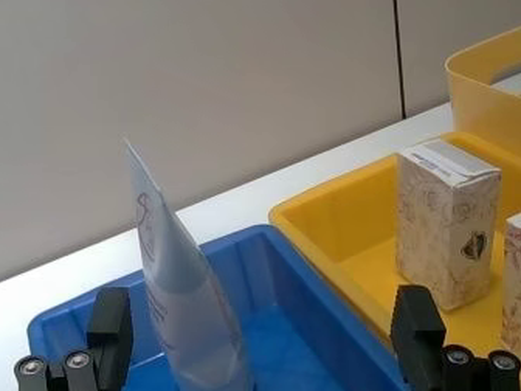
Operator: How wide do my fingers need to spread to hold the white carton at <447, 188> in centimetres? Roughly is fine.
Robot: 6
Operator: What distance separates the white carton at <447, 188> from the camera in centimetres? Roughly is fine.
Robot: 37
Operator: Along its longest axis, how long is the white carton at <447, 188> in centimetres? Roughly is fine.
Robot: 11
